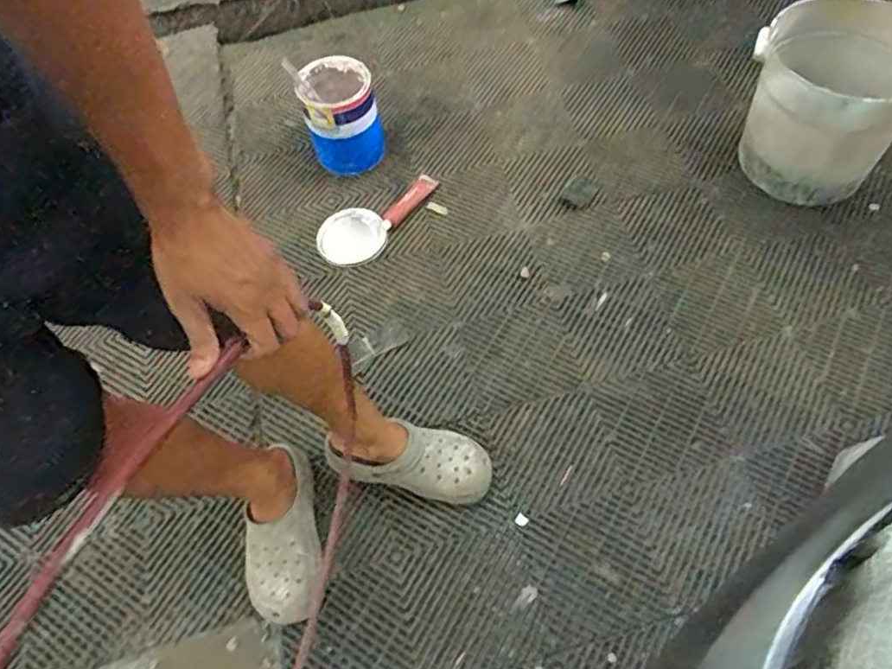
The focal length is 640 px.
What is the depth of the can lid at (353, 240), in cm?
141.2
